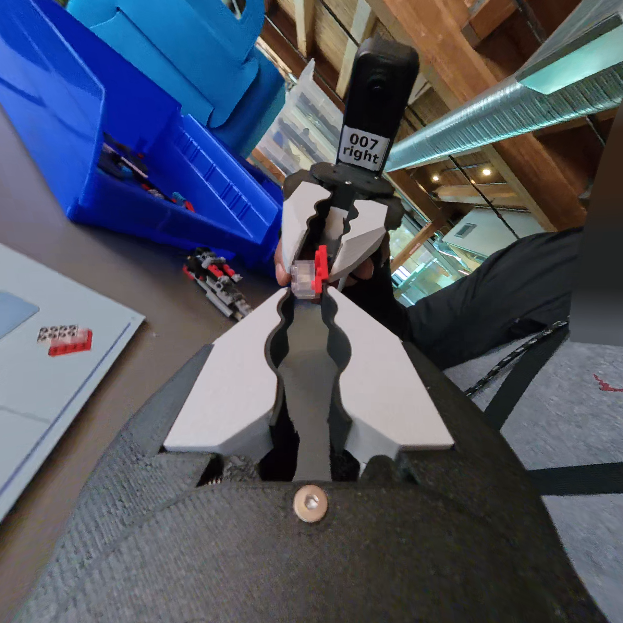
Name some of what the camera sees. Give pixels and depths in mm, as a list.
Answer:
- light-blue felt bag [180, 41]: 470 mm
- blue bin [87, 106]: 191 mm
- red plate [320, 264]: 139 mm

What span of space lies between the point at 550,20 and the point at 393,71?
12.890 feet

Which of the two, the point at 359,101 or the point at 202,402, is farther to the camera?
the point at 359,101

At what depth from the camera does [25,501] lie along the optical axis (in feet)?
0.314

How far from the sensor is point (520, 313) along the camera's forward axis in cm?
31.9

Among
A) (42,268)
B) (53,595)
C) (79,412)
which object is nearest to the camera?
(53,595)

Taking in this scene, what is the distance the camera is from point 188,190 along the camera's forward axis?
42.7cm

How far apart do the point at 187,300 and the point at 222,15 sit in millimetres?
517

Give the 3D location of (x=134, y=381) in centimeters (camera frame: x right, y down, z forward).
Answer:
(-10.4, 4.2, 15.9)

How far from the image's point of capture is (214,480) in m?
0.061

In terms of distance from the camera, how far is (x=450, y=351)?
377 mm

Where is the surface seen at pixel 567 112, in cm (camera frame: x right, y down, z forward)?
(175.1, -136.0, 194.2)

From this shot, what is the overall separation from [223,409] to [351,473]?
7.39 inches

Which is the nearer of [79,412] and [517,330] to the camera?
[79,412]

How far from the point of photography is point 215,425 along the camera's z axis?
67 millimetres

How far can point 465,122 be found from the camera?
9.531 ft

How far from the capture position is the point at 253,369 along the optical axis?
8.4cm

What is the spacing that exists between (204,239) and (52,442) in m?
0.231
